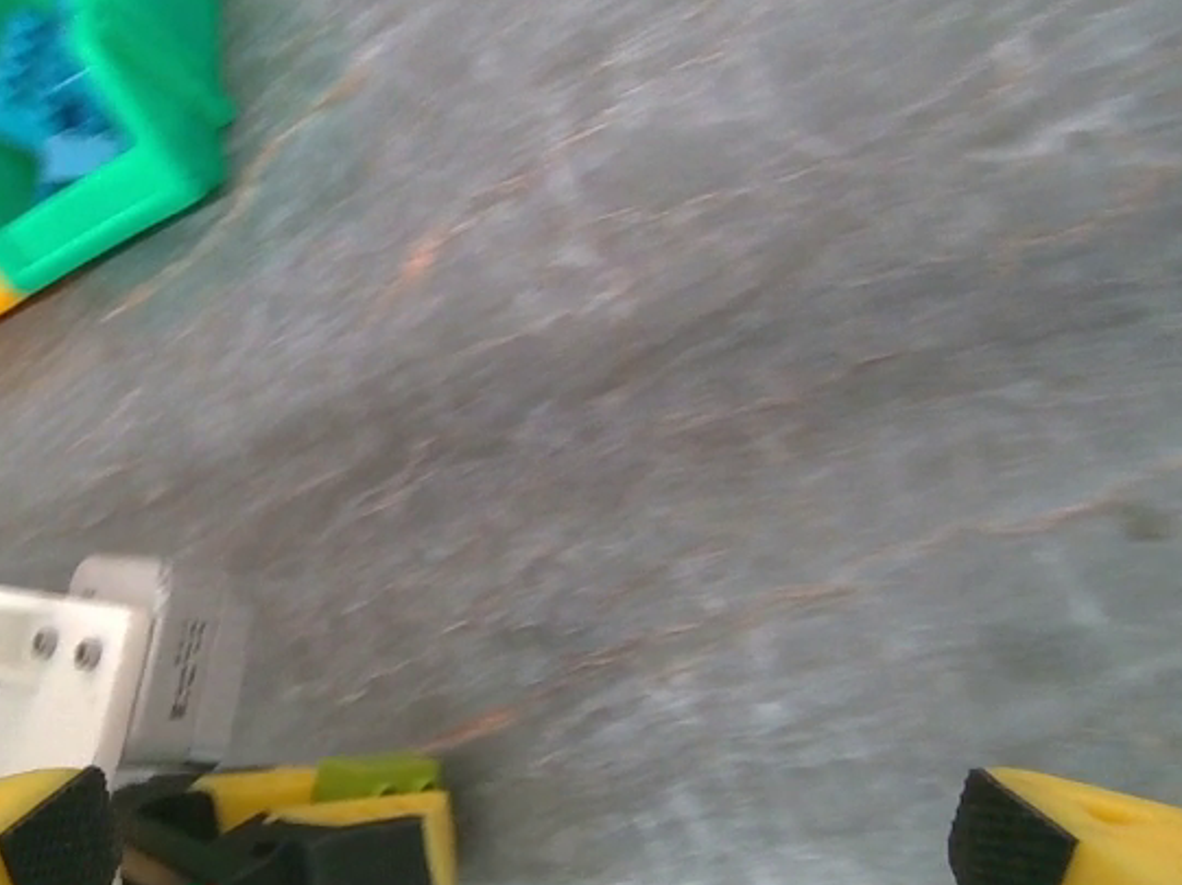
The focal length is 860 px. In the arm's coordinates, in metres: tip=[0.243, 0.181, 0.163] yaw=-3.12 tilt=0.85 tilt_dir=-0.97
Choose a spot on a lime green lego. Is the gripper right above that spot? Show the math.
Lime green lego: pixel (396, 772)
Going straight down, the gripper lands at: (837, 735)
Error right in the image ≈ -0.123 m
Error up in the image ≈ -0.012 m
Image right, in the arm's axes = (cos(yaw), sin(yaw)) = (cos(-3.12), sin(-3.12)) = (-1.000, -0.022)
Image up, in the arm's axes = (-sin(yaw), cos(yaw)) = (0.022, -1.000)
Move = error right · image right + error up · image up = -0.123 · (-1.000, -0.022) + (-0.012) · (0.022, -1.000) = (0.123, 0.015) m
New position = tip + move = (0.243, 0.181) + (0.123, 0.015) = (0.366, 0.196) m
Distance to move = √(0.123² + 0.015²) = 0.124 m
Lined up (within 0.02 m)? 0.124 ≥ 0.02, so no
